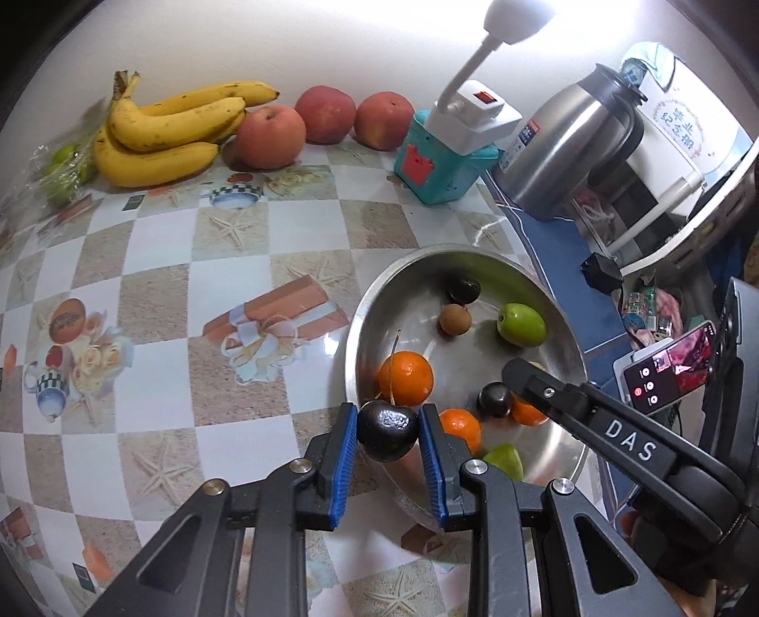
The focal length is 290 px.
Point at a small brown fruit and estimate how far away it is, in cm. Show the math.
Location: (454, 320)
Edge pixels: (438, 319), (471, 319)
Apparent size = 471 − 438 = 33 px
True size ≈ 2.6 cm
Distance = focal length × true size ÷ apparent size = 290 × 2.6 ÷ 33 = 22.8 cm
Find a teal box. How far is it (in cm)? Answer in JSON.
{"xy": [439, 174], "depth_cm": 25.1}
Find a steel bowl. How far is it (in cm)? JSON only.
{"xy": [407, 296], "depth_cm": 22.1}
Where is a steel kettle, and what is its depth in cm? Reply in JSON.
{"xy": [586, 131], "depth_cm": 23.4}
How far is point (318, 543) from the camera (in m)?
0.15
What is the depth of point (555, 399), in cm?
11.2
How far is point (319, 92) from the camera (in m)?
0.24
